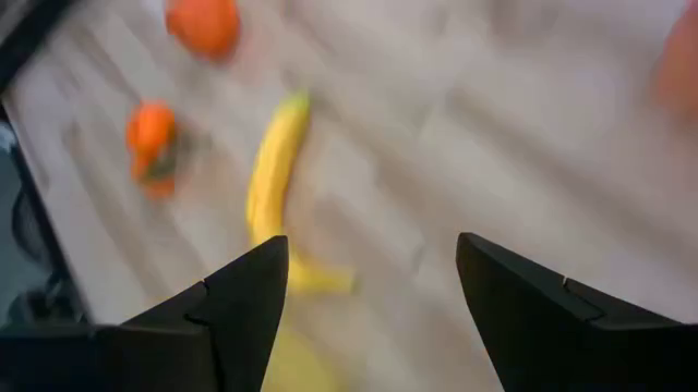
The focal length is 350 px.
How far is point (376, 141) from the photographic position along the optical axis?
300 mm

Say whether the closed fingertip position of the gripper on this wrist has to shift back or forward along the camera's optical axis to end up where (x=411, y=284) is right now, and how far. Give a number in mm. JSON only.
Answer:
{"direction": "forward", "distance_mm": 152}

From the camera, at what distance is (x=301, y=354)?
0.280 m

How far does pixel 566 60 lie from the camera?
0.849ft

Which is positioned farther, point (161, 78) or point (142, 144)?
point (161, 78)

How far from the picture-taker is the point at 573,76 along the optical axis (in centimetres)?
25.4

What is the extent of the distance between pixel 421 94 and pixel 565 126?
10.9 cm

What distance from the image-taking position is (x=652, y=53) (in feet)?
0.782

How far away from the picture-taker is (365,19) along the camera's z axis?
336 mm

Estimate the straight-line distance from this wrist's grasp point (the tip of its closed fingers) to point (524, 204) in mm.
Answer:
177

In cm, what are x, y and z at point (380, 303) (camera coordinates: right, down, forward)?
(2.5, 8.2, 26.7)

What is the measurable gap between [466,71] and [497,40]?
0.111ft

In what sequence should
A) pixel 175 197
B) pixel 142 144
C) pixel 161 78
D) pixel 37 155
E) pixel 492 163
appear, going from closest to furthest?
pixel 492 163 → pixel 142 144 → pixel 175 197 → pixel 161 78 → pixel 37 155

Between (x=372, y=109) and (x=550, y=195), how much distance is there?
0.154 m

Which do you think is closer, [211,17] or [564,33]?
[564,33]

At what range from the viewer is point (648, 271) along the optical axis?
21.1cm

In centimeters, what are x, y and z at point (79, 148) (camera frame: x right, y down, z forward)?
(-34.5, -5.9, 45.5)

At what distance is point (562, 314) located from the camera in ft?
0.207

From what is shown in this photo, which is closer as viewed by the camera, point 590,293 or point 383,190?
point 590,293

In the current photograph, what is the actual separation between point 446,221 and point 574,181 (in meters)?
0.088

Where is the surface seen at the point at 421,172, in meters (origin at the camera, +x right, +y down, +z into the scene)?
(0.058, -0.017, 0.279)

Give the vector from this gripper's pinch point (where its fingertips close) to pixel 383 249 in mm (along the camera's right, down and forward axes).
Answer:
(18, 24, 167)

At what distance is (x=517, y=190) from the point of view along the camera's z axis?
250 mm

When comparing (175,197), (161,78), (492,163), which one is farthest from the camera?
(161,78)

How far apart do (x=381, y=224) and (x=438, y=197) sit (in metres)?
0.049

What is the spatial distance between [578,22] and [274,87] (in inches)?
10.39

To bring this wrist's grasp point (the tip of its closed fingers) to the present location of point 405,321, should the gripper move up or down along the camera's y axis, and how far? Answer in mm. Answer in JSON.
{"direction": "down", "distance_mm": 74}
